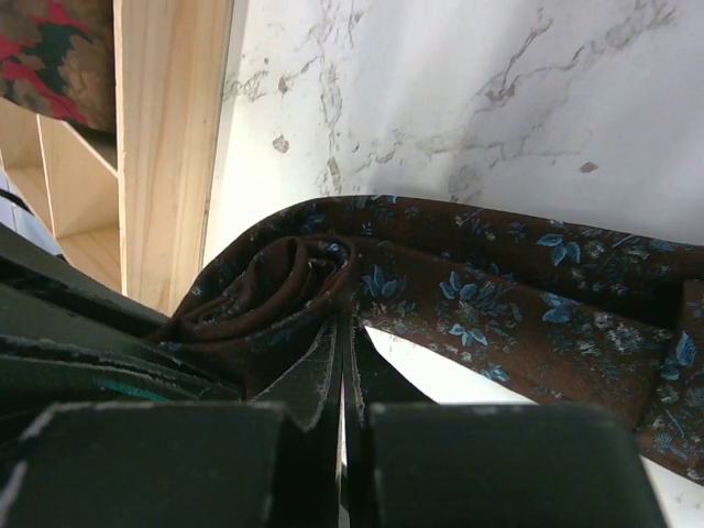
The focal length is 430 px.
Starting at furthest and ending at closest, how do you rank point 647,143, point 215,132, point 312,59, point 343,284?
1. point 215,132
2. point 312,59
3. point 343,284
4. point 647,143

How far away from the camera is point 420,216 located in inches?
5.80

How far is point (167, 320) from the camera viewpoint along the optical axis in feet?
0.376

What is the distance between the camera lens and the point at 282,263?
132mm

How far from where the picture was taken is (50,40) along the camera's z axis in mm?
186

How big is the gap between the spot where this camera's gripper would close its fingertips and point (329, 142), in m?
0.077

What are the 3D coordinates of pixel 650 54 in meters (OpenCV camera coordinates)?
(0.072, -0.050, 0.102)

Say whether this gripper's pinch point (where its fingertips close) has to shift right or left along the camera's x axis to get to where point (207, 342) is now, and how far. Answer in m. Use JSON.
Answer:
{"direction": "left", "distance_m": 0.035}

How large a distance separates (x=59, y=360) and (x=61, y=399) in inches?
0.47

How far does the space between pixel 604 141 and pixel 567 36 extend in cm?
2.9

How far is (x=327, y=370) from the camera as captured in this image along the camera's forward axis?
0.314 ft

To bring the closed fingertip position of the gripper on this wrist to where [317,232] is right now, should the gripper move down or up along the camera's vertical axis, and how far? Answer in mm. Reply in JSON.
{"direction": "up", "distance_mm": 33}

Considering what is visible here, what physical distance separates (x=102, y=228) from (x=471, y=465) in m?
0.367

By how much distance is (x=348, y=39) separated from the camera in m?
0.157

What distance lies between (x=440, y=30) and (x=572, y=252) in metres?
0.079

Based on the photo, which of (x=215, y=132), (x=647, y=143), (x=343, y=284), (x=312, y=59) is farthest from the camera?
(x=215, y=132)

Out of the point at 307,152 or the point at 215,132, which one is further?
the point at 215,132

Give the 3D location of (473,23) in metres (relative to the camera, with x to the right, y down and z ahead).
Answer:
(0.037, -0.072, 0.126)

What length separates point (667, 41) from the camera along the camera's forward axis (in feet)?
0.326

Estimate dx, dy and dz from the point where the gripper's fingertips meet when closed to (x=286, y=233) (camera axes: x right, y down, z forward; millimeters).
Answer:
(-20, -32, 3)

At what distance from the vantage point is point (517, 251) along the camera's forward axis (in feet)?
0.425

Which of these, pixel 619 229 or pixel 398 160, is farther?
pixel 398 160

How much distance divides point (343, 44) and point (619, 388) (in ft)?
0.472

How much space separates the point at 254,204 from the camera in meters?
0.223

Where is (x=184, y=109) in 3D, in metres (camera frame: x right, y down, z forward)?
(-0.080, -0.075, 0.205)

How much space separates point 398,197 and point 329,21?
72 mm

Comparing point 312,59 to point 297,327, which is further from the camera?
point 312,59
